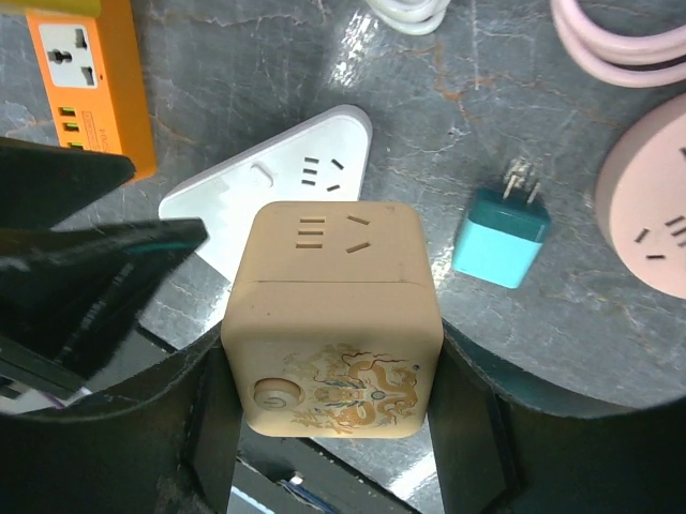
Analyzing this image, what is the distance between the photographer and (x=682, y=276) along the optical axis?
0.670 feet

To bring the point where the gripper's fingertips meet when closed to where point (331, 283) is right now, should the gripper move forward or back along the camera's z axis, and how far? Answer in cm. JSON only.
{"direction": "back", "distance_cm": 4.0}

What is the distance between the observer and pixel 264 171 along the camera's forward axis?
231 mm

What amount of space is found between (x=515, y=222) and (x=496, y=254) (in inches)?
0.80

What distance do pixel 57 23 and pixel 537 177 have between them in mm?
286

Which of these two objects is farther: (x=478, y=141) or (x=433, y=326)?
(x=478, y=141)

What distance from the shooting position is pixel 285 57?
0.792 feet

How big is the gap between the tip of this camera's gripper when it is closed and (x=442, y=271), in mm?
140

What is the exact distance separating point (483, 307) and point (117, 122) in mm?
260

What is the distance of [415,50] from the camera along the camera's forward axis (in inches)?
8.72

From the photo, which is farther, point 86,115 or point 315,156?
point 86,115

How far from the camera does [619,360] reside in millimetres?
263

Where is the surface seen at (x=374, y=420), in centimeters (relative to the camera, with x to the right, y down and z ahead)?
(1.0, 4.7, 12.0)

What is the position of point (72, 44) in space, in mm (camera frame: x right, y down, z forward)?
(-156, -125, 242)

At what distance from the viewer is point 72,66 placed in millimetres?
248

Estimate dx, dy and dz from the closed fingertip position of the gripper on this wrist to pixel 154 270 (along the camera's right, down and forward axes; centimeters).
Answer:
(-7.7, -1.6, 2.9)

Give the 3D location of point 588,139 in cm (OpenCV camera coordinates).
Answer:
(12.9, -6.2, 21.6)

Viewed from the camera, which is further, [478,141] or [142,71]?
[142,71]

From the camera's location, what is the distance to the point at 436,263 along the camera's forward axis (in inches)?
10.63

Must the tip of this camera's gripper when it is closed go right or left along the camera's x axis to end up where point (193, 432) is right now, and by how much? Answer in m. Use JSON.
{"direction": "left", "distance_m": 0.028}

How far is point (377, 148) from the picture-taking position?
24.9cm

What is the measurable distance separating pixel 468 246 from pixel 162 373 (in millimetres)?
181

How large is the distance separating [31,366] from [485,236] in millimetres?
207

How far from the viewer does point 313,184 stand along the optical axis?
0.23 meters

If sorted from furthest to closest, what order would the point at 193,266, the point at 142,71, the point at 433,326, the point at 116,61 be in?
1. the point at 193,266
2. the point at 142,71
3. the point at 116,61
4. the point at 433,326

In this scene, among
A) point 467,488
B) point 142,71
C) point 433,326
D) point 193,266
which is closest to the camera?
point 467,488

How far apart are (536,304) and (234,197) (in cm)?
19.6
